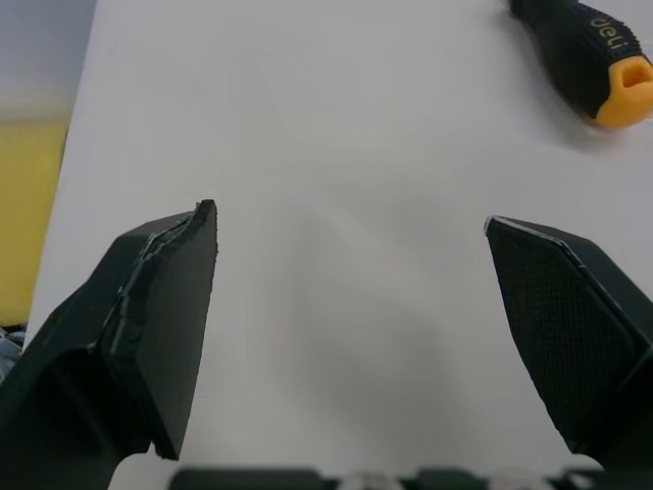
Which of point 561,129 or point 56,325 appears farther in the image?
point 561,129

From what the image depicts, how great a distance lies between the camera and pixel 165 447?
0.065 m

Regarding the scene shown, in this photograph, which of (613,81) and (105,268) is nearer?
(105,268)

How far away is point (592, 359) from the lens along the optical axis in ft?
0.204

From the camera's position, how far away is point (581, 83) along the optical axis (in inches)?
6.73

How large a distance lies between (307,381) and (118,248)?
7.8 cm

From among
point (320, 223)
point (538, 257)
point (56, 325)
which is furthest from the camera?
point (320, 223)

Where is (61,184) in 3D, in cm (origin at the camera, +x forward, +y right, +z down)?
(19.3, -12.8, -2.8)

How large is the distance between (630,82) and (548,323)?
14.4 cm

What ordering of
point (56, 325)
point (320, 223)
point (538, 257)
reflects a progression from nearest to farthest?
point (56, 325), point (538, 257), point (320, 223)

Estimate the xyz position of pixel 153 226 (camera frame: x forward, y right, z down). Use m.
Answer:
(0.078, -0.033, -0.003)

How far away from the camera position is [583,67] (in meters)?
0.171

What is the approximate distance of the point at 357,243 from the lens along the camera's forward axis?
15.0 cm

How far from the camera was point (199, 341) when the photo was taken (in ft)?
0.267

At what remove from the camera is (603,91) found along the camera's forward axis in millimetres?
163

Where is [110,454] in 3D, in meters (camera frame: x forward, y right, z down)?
(0.062, -0.033, 0.033)

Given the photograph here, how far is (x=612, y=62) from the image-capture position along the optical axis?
161mm

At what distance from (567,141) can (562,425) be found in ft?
0.443

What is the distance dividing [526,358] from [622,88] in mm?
138

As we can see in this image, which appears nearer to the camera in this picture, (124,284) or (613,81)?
(124,284)

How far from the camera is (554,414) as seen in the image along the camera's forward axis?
0.232ft

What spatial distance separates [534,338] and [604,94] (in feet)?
0.449

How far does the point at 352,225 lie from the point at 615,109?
0.117m
